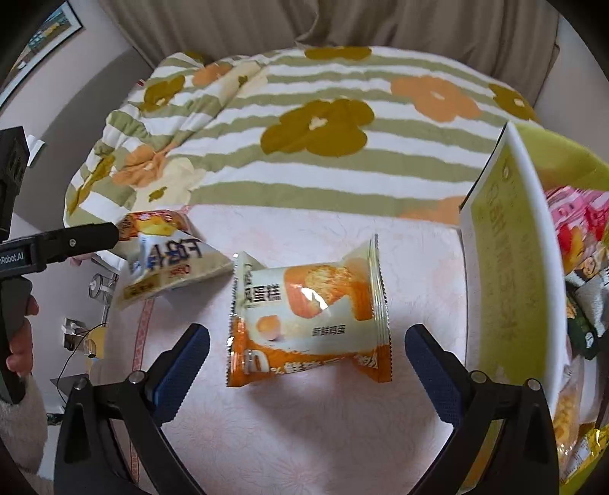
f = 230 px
Of the spot at [238, 85] and the open yellow-green cardboard box @ [506, 274], the more distant from the viewpoint is the spot at [238, 85].
The z-distance from the camera to the orange-and-cream sealed plastic cake packet @ [308, 316] is 14 cm.
The range from the camera to the spot at [461, 318] is 16 cm.
